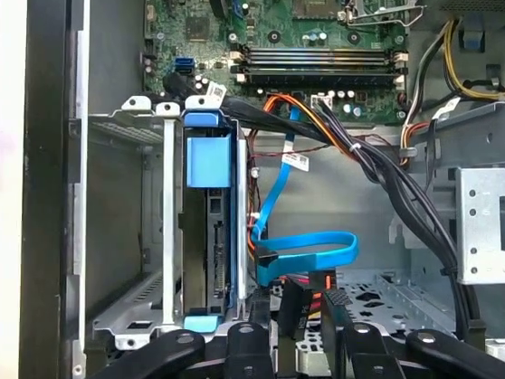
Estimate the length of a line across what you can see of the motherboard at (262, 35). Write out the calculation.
Actual span ≈ 24.4 cm
Edge pixels: (146, 35), (406, 35)
Span in the image = 406 − 146 = 260 px
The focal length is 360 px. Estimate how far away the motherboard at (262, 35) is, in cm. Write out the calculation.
Depth = focal length × actual span ÷ span in the image = 360 × 24.4 ÷ 260 = 33.8 cm
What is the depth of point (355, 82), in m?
0.323
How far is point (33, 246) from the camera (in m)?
0.167
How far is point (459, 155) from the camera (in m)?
0.251
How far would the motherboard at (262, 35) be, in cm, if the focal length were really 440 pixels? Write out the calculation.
Depth = focal length × actual span ÷ span in the image = 440 × 24.4 ÷ 260 = 41.3 cm
